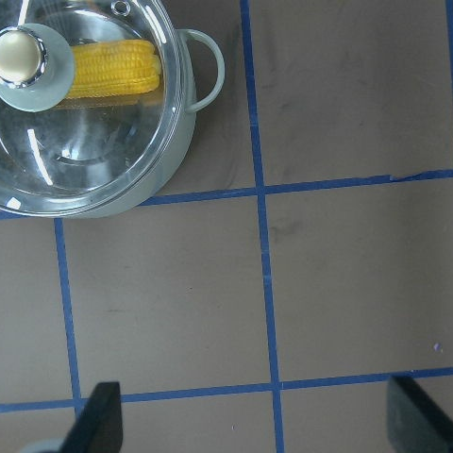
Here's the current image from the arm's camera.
I'm teleoperating. How do I nudge the gripper in its own frame to get to the corn located at 114,68 (mm)? Number only. Count left and up and forward as positive.
[+110, +182, +266]
